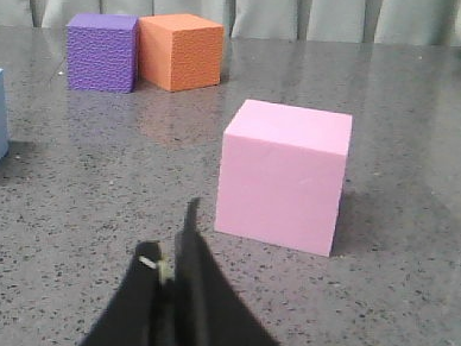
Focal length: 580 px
Give the depth of the pink cube @ x=284, y=174 relative to the camera. Give it in inches. Number only.
Answer: 11.7
teleop here, will the pink cube @ x=284, y=174 fit between the pads at 4 inches open? (Y/N)
Answer: Y
